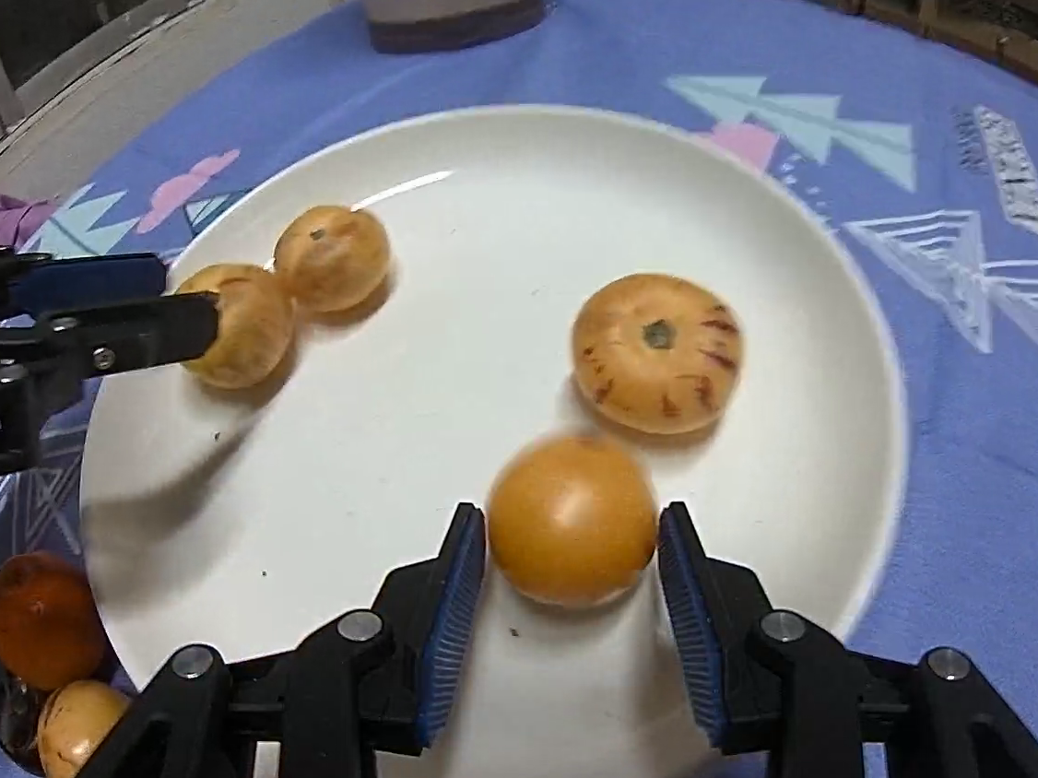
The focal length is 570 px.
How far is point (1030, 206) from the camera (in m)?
0.242
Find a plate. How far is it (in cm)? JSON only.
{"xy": [247, 520], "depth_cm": 15.1}
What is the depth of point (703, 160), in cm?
19.9
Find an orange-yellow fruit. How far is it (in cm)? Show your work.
Position in the image: (570, 515)
Opposite edges: (572, 434), (572, 607)
Size in the image = 607 - 434 = 173 px
Real size ≈ 3.5 cm
Depth = focal length × real size / size in the image = 570 × 3.5 / 173 = 11.5 cm
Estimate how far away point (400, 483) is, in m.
0.158
